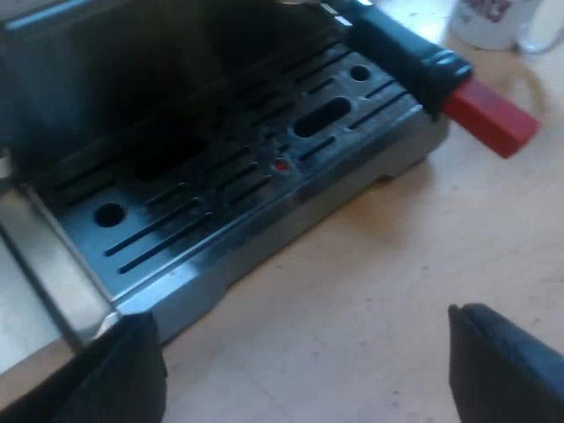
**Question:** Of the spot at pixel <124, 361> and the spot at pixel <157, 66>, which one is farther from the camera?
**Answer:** The spot at pixel <157, 66> sits farther back.

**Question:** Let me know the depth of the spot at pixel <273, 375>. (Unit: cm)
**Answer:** The spot at pixel <273, 375> sits about 34.2 cm away.

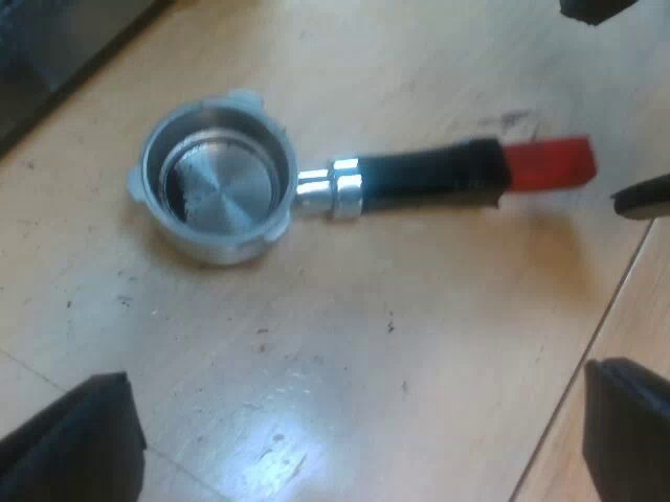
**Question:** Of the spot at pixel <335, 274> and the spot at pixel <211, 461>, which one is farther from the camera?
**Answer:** The spot at pixel <335, 274> sits farther back.

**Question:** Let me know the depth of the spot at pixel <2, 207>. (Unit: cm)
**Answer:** The spot at pixel <2, 207> sits about 25.6 cm away.

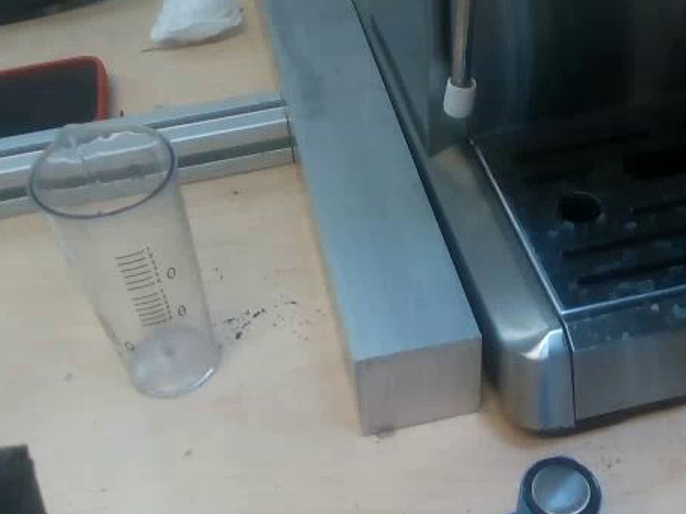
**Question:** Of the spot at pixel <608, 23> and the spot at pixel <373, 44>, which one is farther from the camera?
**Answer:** The spot at pixel <373, 44> sits farther back.

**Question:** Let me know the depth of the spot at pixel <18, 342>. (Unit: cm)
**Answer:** The spot at pixel <18, 342> sits about 43.0 cm away.

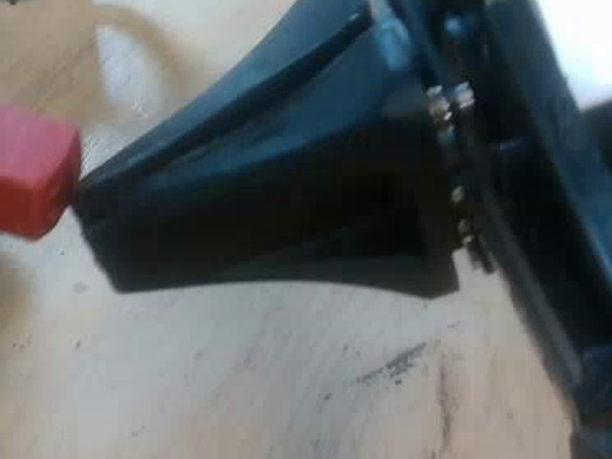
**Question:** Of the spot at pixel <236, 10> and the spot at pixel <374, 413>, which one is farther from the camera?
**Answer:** The spot at pixel <236, 10> sits farther back.

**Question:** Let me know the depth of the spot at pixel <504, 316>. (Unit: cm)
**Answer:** The spot at pixel <504, 316> sits about 37.8 cm away.

